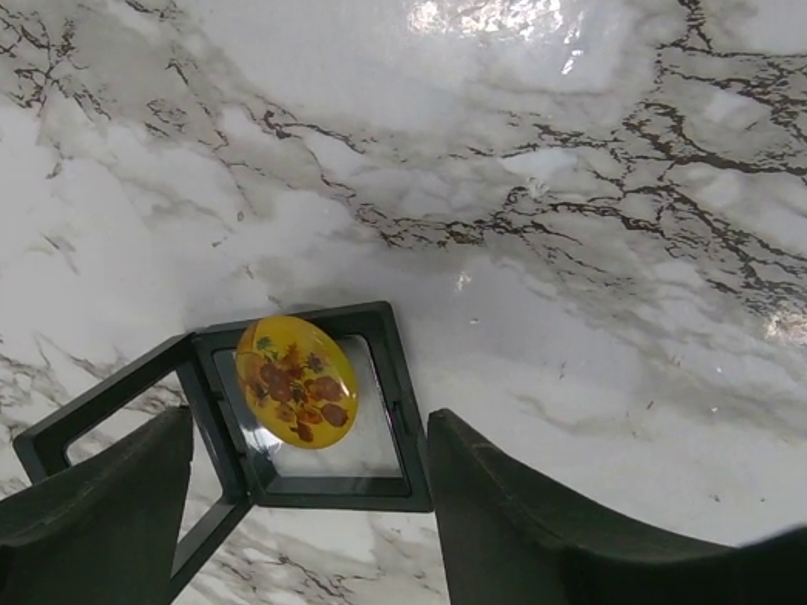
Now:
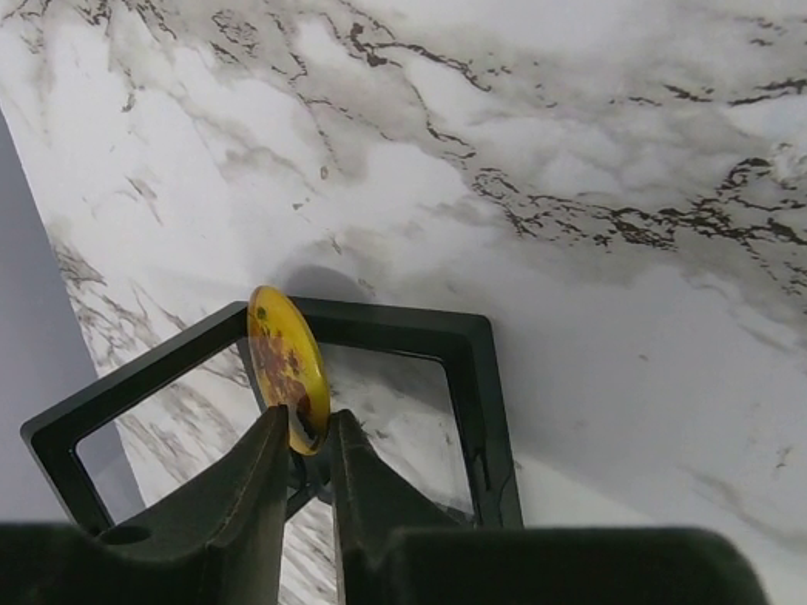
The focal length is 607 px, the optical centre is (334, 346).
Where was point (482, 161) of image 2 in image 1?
[361, 199]
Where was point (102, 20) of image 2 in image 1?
[35, 104]
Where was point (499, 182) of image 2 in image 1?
[373, 212]
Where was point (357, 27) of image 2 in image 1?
[269, 112]
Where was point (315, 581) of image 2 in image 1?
[222, 600]
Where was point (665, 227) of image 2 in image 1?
[478, 231]
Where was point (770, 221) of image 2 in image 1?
[532, 221]
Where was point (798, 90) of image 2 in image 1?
[533, 149]
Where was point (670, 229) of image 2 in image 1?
[481, 232]
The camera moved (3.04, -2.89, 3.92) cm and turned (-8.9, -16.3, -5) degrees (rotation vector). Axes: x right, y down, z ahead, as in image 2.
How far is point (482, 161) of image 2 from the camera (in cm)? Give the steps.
Match in image 1: (361, 199)
Lens distortion: small
With the camera's turn undone = (361, 199) rotated by (8.9, 16.3, 5) degrees = (567, 93)
Disparity in x = 567 − 482 = 85 px
Pixels from centre = 567 − 334 = 233 px
Depth = (focal length × move right − pixels from centre × move ahead) ÷ disparity = (607 × 3.04 − 233 × 3.92) ÷ 85 = (1845.28 − 913.36) ÷ 85 = 931.92 ÷ 85 = 11.0 cm
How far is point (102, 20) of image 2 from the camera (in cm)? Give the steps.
Match in image 1: (35, 104)
Lens distortion: small
With the camera's turn undone = (35, 104) rotated by (8.9, 16.3, 5) degrees = (239, -4)
Disparity in x = 239 − 102 = 137 px
Pixels from centre = 239 − 334 = -95 px
Depth = (focal length × move right − pixels from centre × move ahead) ÷ disparity = (607 × 3.04 − (-95) × 3.92) ÷ 137 = (1845.28 − (-372.4)) ÷ 137 = 2217.68 ÷ 137 = 16.2 cm
